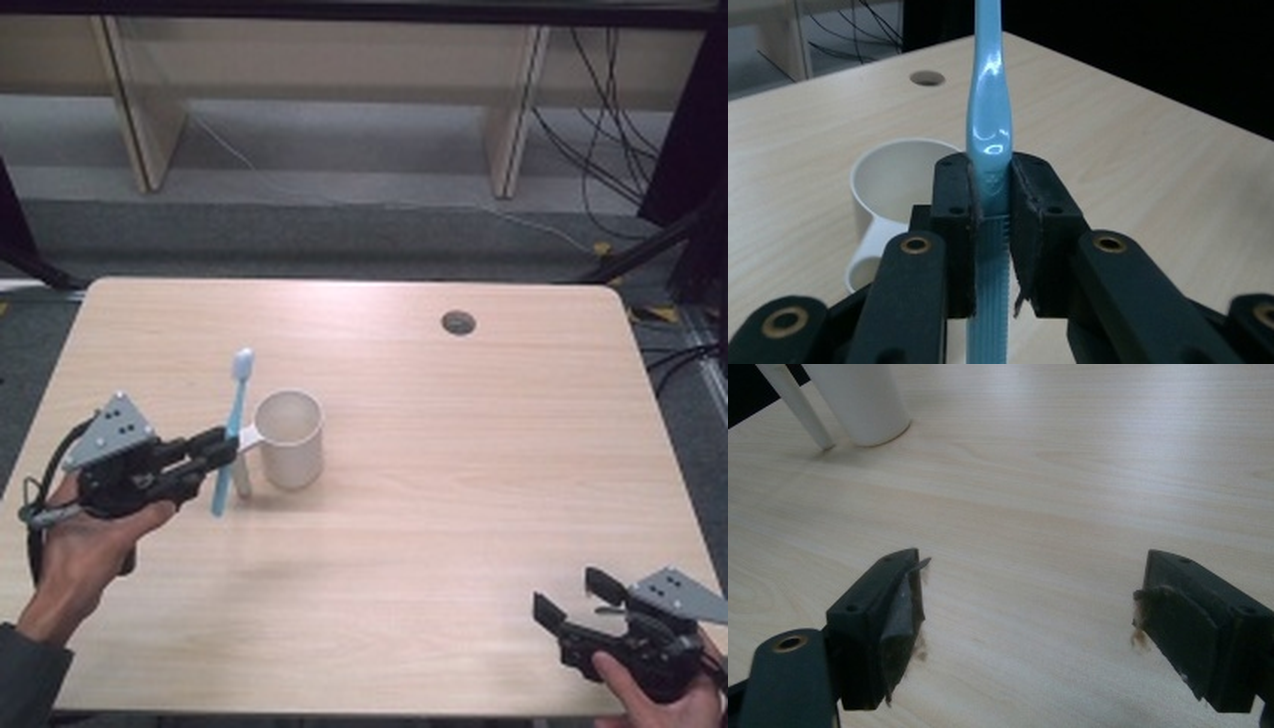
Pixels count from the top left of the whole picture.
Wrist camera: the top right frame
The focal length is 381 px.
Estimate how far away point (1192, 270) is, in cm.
30.2
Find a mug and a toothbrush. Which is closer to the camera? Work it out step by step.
Mug: pixel (898, 188), depth ≈ 25.6 cm
Toothbrush: pixel (989, 112), depth ≈ 9.8 cm
Depths: 9.8 < 25.6
Answer: toothbrush
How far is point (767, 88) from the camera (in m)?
1.74
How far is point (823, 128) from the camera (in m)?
0.41
